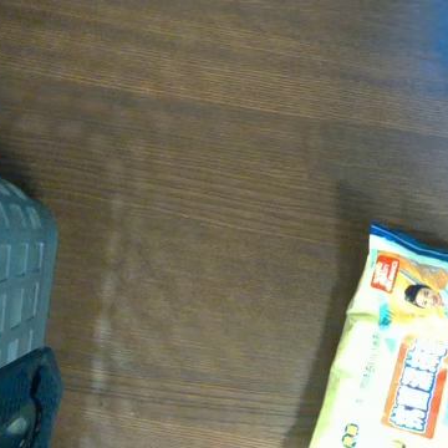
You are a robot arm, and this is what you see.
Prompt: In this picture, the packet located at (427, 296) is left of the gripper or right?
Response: right

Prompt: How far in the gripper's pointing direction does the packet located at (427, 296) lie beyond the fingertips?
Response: 18.3 cm

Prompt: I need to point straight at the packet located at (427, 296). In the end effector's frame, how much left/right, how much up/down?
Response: 12.7 cm right, 11.3 cm down

